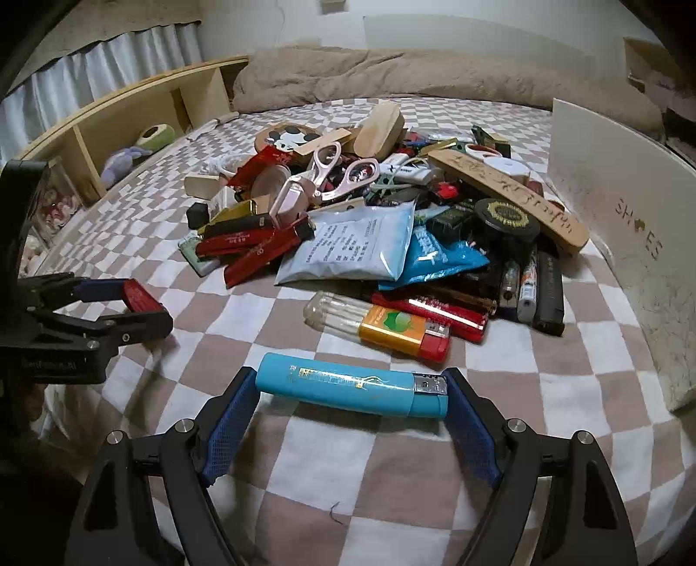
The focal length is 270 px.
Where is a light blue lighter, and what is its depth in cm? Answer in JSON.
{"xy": [380, 392], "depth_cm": 9.9}
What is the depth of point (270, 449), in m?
0.104
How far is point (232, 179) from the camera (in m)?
0.241
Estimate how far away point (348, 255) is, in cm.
16.2
